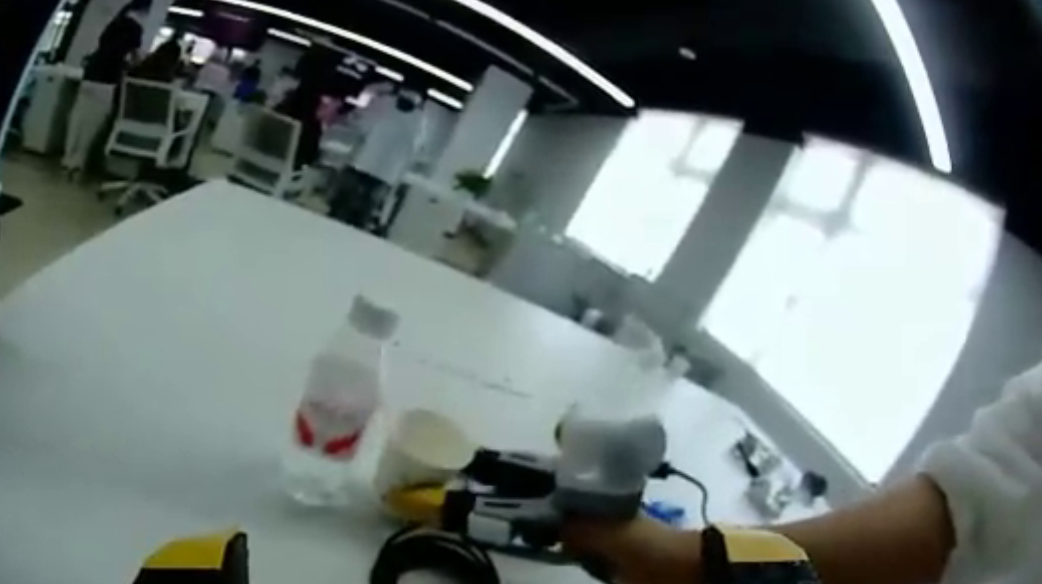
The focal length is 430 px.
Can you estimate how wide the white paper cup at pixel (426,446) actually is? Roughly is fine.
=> Approximately 7 centimeters
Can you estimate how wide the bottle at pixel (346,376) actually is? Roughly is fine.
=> Approximately 5 centimeters
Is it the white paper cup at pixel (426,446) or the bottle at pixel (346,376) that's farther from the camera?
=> The white paper cup
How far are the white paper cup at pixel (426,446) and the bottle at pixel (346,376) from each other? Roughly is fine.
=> Approximately 10 centimeters
